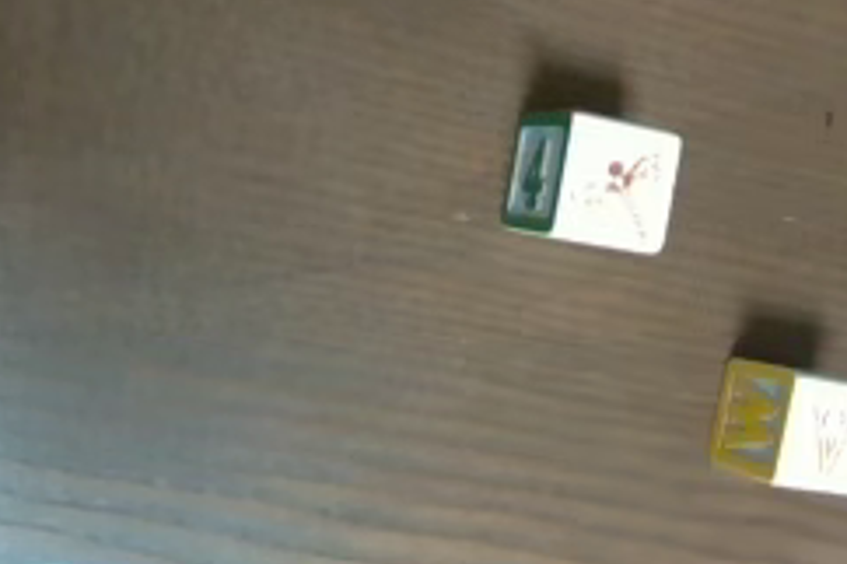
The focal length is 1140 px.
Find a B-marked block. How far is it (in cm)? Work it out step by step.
Position in the image: (799, 418)
Endpoints: (784, 483), (807, 377)
Apparent size = sqrt((807 - 784)^2 + (483 - 377)^2) = 108 px
Actual size: about 2.8 cm
Distance from the camera = focal length * actual size / apparent size = 1140 * 2.8 / 108 = 29.6 cm
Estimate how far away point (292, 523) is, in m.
0.287
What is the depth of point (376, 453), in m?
0.292
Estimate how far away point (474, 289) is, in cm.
29.5
